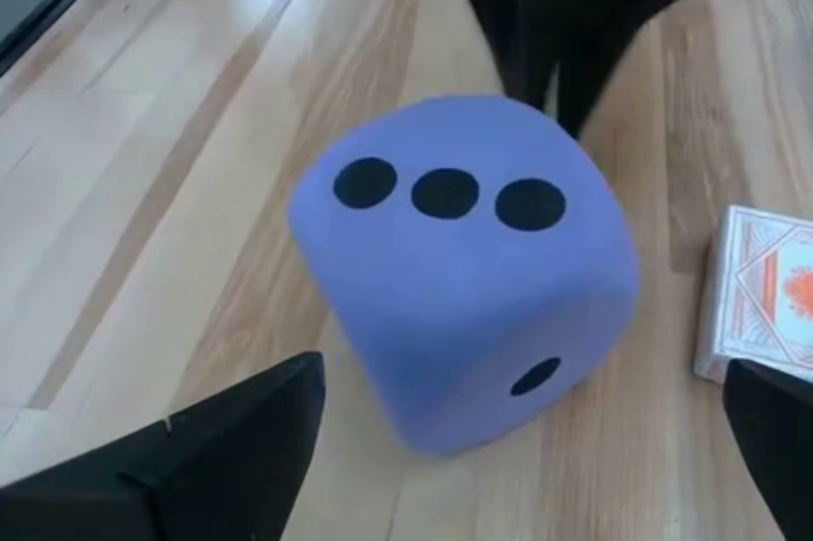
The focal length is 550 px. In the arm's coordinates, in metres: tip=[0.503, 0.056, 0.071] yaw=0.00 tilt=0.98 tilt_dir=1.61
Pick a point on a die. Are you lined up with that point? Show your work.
Die: pixel (467, 267)
Going straight down, the gripper lands at: (520, 487)
Offset right in the image ≈ -0.012 m
Offset up in the image ≈ 0.024 m
Image right, in the arm's axes = (cos(yaw), sin(yaw)) = (cos(0.00), sin(0.00)) = (1.000, 0.000)
Image up, in the arm's axes = (-sin(yaw), cos(yaw)) = (0.000, 1.000)
Move = offset right × image right + offset up × image up = -0.012 × (1.000, 0.000) + 0.024 × (0.000, 1.000) = (-0.012, 0.024) m
Target = tip + move = (0.503, 0.056) + (-0.012, 0.024) = (0.491, 0.080) m
Distance to move = √((-0.012)² + 0.024²) = 0.027 m
Lined up (within 0.02 m)? 0.027 ≥ 0.02, so no
